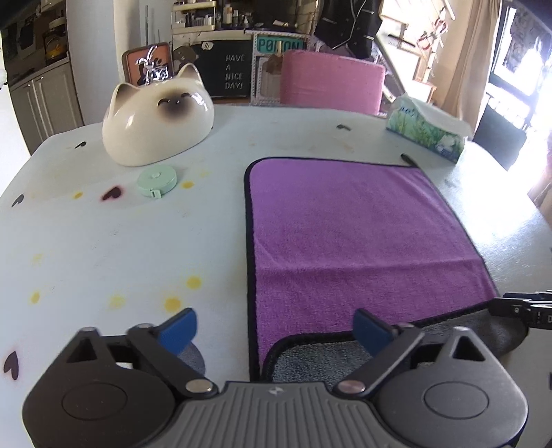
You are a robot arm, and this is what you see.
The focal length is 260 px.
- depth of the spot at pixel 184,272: 21 cm
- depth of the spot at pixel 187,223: 25 cm
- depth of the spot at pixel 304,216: 26 cm
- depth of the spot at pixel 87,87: 127 cm
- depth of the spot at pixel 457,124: 37 cm
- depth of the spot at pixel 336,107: 154 cm
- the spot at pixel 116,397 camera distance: 5 cm
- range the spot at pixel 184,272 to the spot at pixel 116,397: 17 cm
